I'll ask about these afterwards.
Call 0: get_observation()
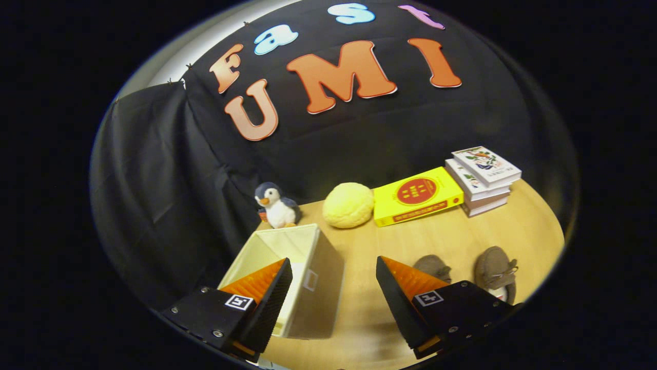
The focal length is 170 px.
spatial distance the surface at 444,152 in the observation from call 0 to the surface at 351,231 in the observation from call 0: 524 mm
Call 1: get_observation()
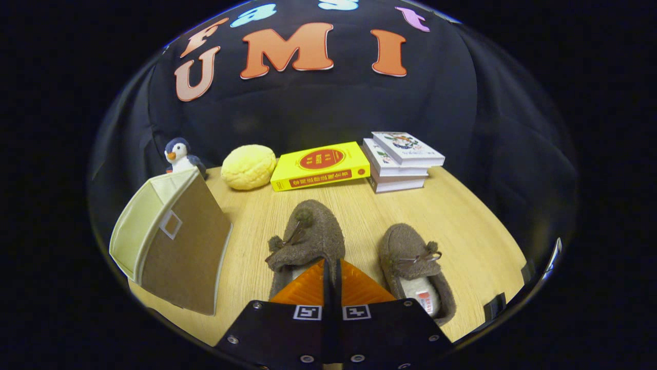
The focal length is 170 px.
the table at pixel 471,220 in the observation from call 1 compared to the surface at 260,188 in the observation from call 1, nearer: the table at pixel 471,220 in the observation from call 1
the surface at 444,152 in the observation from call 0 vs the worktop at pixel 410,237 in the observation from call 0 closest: the worktop at pixel 410,237 in the observation from call 0
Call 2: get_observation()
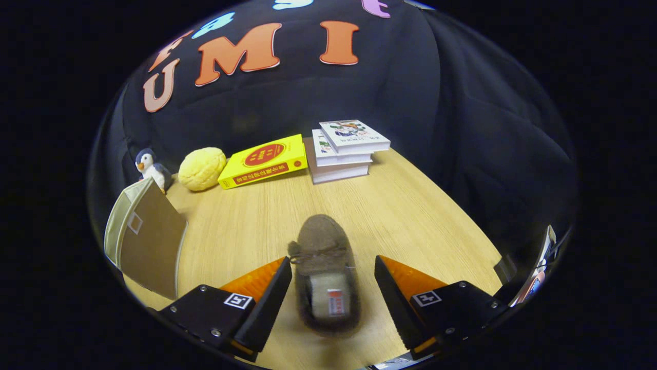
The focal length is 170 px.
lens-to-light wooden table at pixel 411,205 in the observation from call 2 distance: 351 mm
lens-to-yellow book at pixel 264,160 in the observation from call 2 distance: 433 mm
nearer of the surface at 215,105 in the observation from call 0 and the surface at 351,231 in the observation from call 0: the surface at 351,231 in the observation from call 0
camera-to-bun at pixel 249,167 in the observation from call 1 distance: 397 mm
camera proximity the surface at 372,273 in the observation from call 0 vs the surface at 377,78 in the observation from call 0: the surface at 372,273 in the observation from call 0
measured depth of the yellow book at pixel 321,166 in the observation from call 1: 450 mm
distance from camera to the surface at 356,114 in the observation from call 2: 659 mm
